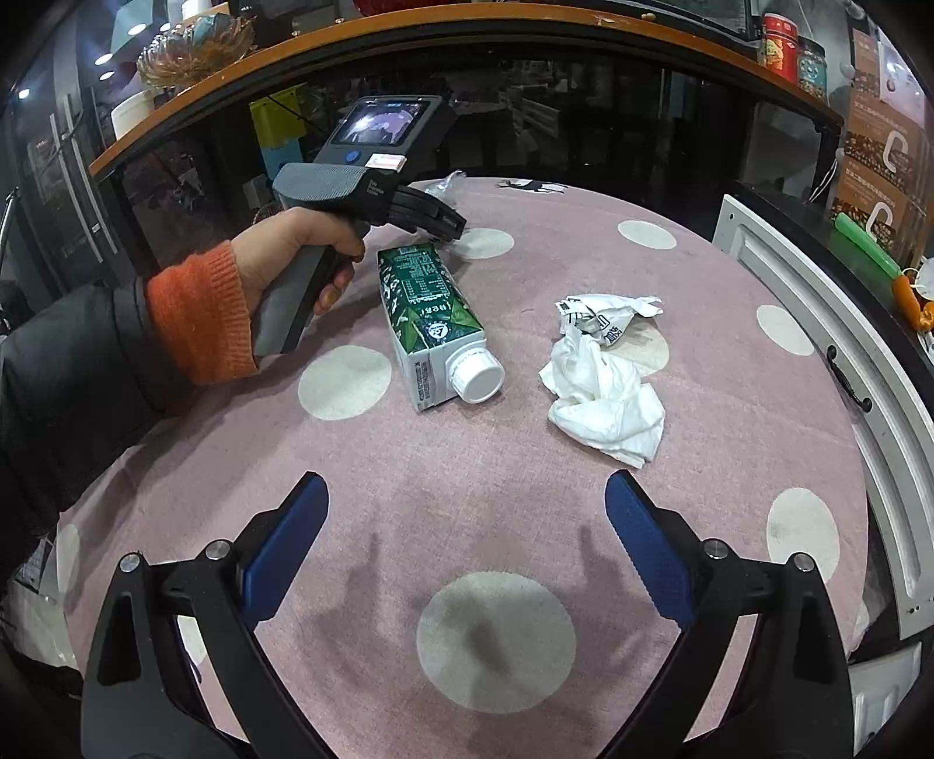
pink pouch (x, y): Not in this picture
white wrapper visible: Yes
width of the green carton (inches): 1.8
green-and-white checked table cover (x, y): Not in the image
